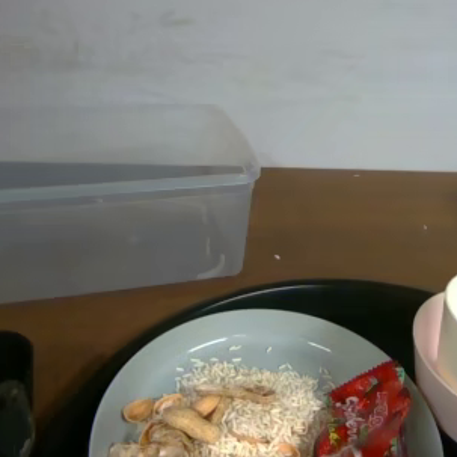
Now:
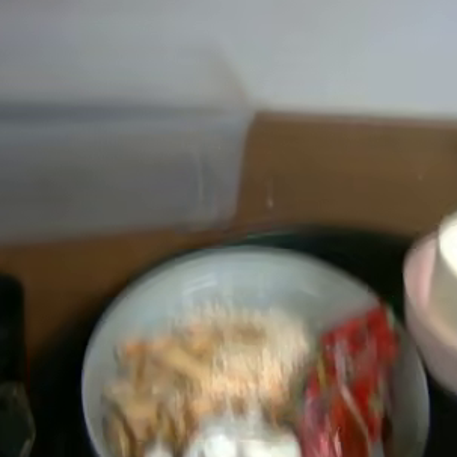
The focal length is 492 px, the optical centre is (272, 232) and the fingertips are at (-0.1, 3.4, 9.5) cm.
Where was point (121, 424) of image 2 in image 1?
out of view
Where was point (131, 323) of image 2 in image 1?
[139, 384]
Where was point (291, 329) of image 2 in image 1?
[301, 387]
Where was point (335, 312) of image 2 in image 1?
[345, 369]
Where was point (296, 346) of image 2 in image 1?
[306, 404]
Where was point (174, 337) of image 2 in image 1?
[182, 396]
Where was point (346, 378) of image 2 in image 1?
[357, 437]
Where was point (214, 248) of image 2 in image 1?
[223, 304]
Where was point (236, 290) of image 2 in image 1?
[244, 346]
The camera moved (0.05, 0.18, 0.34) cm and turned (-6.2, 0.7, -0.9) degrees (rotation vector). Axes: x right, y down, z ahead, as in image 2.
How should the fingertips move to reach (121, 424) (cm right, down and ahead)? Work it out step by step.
Match in image 1: out of view, so can't triangulate
Estimated depth ~ 24.3 cm
Right of the camera = (x - centre x) * depth / focal length = (121 - 272) * 24.3 / 492 = -7.5 cm
Down from the camera = (y - centre y) * depth / focal length = (424 - 232) * 24.3 / 492 = 9.5 cm
Offset = (right, down, depth) - fingertips = (-7.5, 9.5, 24.3) - (-0.1, 3.4, 9.5) = (-7.4, 6.1, 14.8) cm
Would closing now pinch that exact spot? no
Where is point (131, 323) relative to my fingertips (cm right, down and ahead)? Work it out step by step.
Match in image 1: (139, 384)
Lens distortion: small
With the camera's turn undone = (139, 384) rotated by (6.2, -0.7, 0.9) degrees = (134, 326)
Disparity in x = 134 - 131 = 3 px, too small to triangulate
Estimated depth ~ 29.8 cm
Right of the camera = (x - centre x) * depth / focal length = (131 - 272) * 29.8 / 492 = -8.5 cm
Down from the camera = (y - centre y) * depth / focal length = (323 - 232) * 29.8 / 492 = 5.5 cm
Offset = (right, down, depth) - fingertips = (-8.5, 5.5, 29.8) - (-0.1, 3.4, 9.5) = (-8.4, 2.1, 20.3) cm
Would closing now pinch that exact spot? no
